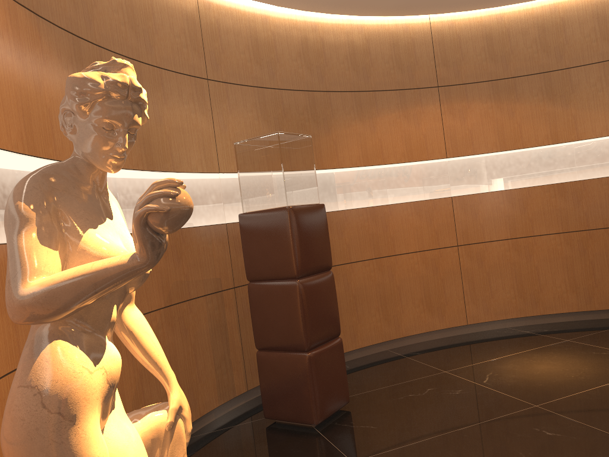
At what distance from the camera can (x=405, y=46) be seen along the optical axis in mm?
5410

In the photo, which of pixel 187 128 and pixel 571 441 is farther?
pixel 187 128

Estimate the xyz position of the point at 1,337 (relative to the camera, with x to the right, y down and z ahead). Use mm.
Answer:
(-1189, 426, 2069)

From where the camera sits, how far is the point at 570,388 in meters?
3.66

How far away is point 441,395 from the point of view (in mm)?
3850

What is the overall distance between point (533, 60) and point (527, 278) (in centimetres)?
226

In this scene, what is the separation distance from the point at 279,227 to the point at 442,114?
110 inches

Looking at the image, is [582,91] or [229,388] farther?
[582,91]

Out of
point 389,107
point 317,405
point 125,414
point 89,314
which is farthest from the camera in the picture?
point 389,107

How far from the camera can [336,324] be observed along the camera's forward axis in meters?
3.78

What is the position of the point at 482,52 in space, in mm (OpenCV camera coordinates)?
(1857, -1832, 5499)

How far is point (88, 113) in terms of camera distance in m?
1.25

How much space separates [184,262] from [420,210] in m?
2.67

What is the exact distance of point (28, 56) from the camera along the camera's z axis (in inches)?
101

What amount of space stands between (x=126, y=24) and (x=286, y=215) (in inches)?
65.0

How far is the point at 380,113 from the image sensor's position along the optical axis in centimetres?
531

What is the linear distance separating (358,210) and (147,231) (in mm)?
4236

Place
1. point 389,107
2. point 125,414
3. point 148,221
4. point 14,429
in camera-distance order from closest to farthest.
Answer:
point 148,221, point 14,429, point 125,414, point 389,107

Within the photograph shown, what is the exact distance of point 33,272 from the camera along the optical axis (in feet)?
3.55

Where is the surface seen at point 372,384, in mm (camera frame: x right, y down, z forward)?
(551, 1270, 4306)

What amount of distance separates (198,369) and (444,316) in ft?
9.13

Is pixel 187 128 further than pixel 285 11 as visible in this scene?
No

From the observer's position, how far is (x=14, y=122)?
238 cm
